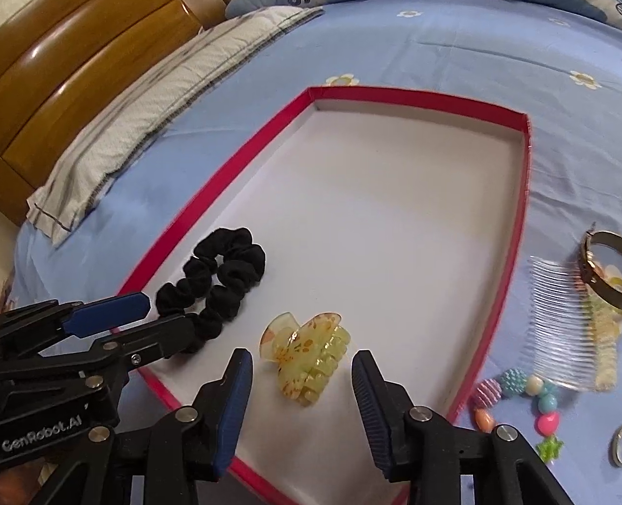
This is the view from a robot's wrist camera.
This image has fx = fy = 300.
1. Please compare the spot at 313,412 and the spot at 336,163 and say which is nearer to the camera.
The closer one is the spot at 313,412.
2. So how far is the spot at 477,319 from the translucent yellow hair clip located at 304,355?
I get 8.9 cm.
3. Depth reading at the translucent yellow hair clip located at 304,355?
I'd say 11.5 cm.
